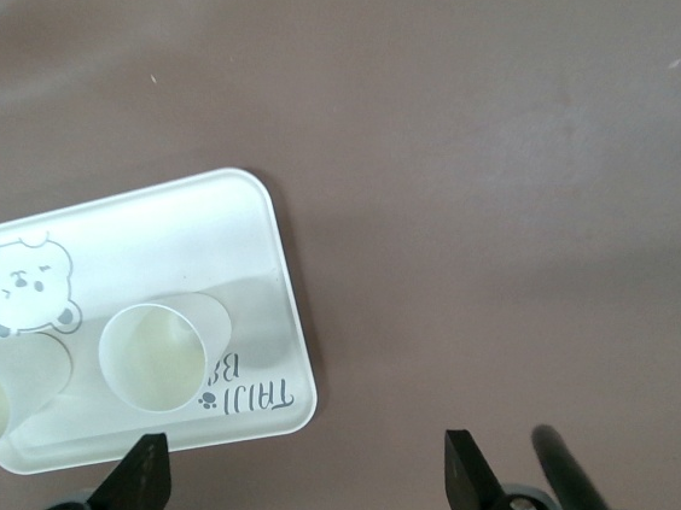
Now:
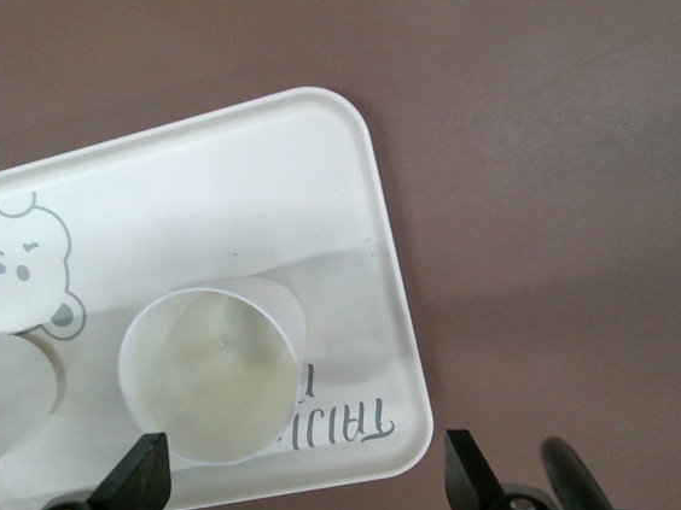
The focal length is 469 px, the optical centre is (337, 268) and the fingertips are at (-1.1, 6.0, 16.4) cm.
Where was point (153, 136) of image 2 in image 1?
[129, 197]
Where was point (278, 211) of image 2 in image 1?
[212, 249]
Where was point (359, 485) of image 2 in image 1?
[269, 438]
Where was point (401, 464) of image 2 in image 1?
[297, 425]
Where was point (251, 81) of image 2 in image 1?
[193, 161]
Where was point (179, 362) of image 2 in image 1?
[140, 351]
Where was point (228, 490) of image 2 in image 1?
[181, 441]
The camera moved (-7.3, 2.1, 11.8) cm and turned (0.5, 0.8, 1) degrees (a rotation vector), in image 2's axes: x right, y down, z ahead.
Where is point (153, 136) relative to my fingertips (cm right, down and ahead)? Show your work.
In image 1: (129, 197)
Lens distortion: small
Without the rotation = (129, 197) rotated by (-0.5, -0.8, -1) degrees = (120, 204)
Shift in y = 204 - 136 = 68 px
Pixels from centre = 204 - 268 = -64 px
Depth = (focal length * move down - pixels from centre * move ahead) / shift = (469 * 2.1 - (-64) * 11.8) / 68 = (984.9 - (-755.2)) / 68 = 1740.1 / 68 = 25.6 cm
Right of the camera = (x - centre x) * depth / focal length = (153 - 337) * 25.6 / 469 = -10.0 cm
Down from the camera = (y - centre y) * depth / focal length = (136 - 268) * 25.6 / 469 = -7.2 cm
Offset = (right, down, depth) - fingertips = (-10.0, -7.2, 25.6) - (-1.1, 6.0, 16.4) = (-8.9, -13.2, 9.2) cm
Is that point where the fingertips would close? no
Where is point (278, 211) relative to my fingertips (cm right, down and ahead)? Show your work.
In image 1: (212, 249)
Lens distortion: small
Without the rotation = (212, 249) rotated by (-0.5, -0.8, -1) degrees = (205, 255)
Shift in x = 205 - 278 = -73 px
Pixels from centre = 205 - 337 = -132 px
Depth = (focal length * move right - pixels from centre * move ahead) / shift = (469 * (-7.3) - (-132) * 11.8) / (-73) = (-3423.7 - (-1557.6)) / (-73) = -1866.1 / (-73) = 25.6 cm
Right of the camera = (x - centre x) * depth / focal length = (278 - 337) * 25.6 / 469 = -3.2 cm
Down from the camera = (y - centre y) * depth / focal length = (211 - 268) * 25.6 / 469 = -3.1 cm
Offset = (right, down, depth) - fingertips = (-3.2, -3.1, 25.6) - (-1.1, 6.0, 16.4) = (-2.1, -9.1, 9.2) cm
Is that point where the fingertips would close? no
